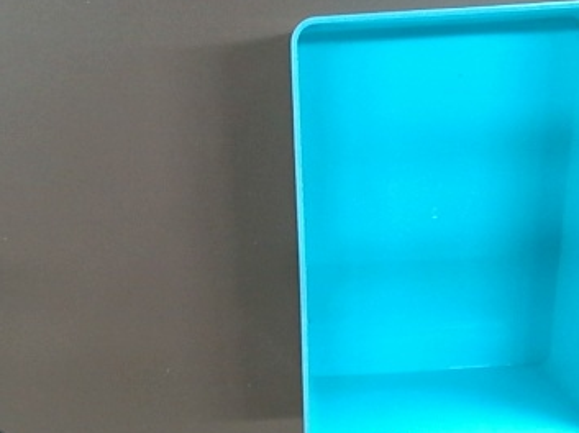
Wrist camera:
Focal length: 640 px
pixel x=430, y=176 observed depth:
52.8 cm
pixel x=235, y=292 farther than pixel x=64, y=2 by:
7.8 cm
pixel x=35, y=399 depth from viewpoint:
55.5 cm
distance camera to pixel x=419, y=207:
53.5 cm
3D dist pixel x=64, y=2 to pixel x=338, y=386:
38.7 cm
